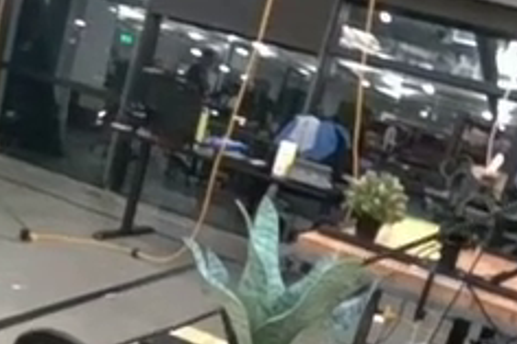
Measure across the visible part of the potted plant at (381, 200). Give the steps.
Physical size ≈ 21.5 cm
Edges: (352, 216), (405, 189)
Size in pixels = √((405 − 352)² + (216 − 189)²) = 59 px
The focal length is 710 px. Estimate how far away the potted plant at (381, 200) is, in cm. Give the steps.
Distance = focal length × physical size / size in pixels = 710 × 21.5 / 59 = 258.7 cm
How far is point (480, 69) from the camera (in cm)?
429.0
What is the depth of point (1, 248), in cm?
445.8
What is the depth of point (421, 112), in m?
4.386
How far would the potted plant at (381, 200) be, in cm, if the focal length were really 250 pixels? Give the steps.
Distance = focal length × physical size / size in pixels = 250 × 21.5 / 59 = 91.1 cm
